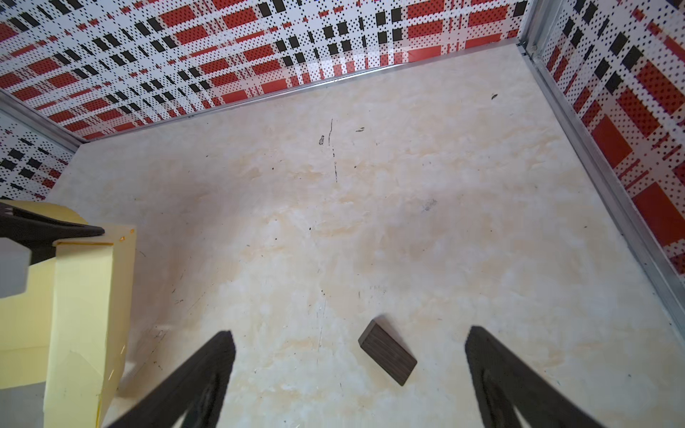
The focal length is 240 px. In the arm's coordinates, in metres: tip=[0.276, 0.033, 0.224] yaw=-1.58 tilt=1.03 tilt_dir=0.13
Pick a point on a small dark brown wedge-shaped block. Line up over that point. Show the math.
Small dark brown wedge-shaped block: pixel (379, 345)
Where the gripper would land: (387, 358)
Error right in the image ≈ -0.007 m
Error up in the image ≈ 0.012 m
Image right, in the arm's axes = (cos(yaw), sin(yaw)) = (cos(-1.58), sin(-1.58)) = (-0.009, -1.000)
Image up, in the arm's axes = (-sin(yaw), cos(yaw)) = (1.000, -0.009)
Move = error right · image right + error up · image up = -0.007 · (-0.009, -1.000) + 0.012 · (1.000, -0.009) = (0.012, 0.007) m
Target = tip + move = (0.276, 0.033) + (0.012, 0.007) = (0.288, 0.040) m
Distance to move = √(0.012² + 0.007²) = 0.014 m
Lined up already (within 0.02 m)? 0.014 < 0.02, so yes
